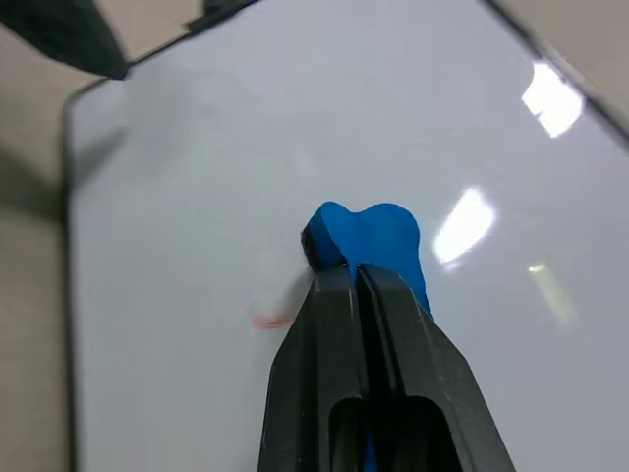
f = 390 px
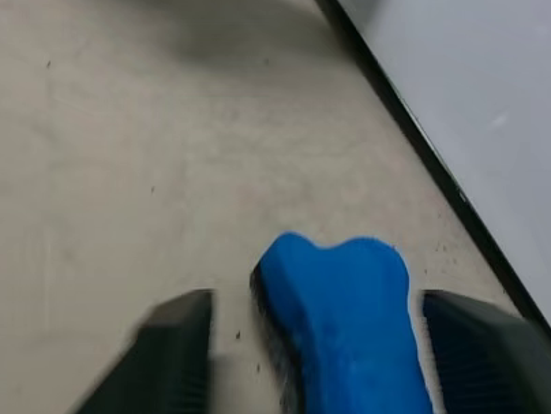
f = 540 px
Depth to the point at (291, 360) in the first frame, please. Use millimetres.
The camera is 66 millimeters from the point at (291, 360) in the first frame.
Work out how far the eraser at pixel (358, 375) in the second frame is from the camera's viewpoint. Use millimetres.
Roughly 98 millimeters from the viewpoint.
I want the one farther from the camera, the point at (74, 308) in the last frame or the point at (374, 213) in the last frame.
The point at (374, 213) in the last frame lies farther out.
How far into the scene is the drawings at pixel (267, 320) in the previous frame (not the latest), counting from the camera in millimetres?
Estimated at 122 millimeters.
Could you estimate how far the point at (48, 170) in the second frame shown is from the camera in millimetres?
About 129 millimeters.
